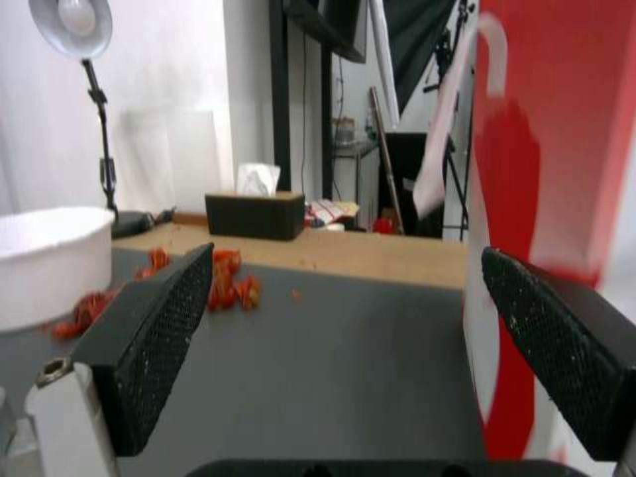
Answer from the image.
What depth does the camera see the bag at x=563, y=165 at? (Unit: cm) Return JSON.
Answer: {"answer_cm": 14.3}
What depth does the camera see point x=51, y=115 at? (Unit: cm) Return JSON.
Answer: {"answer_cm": 102.8}
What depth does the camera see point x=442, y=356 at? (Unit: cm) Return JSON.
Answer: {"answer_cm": 38.7}
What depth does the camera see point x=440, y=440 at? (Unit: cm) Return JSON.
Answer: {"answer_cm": 28.8}
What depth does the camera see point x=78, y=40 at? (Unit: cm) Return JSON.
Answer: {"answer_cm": 61.5}
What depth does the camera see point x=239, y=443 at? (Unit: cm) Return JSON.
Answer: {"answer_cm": 29.0}
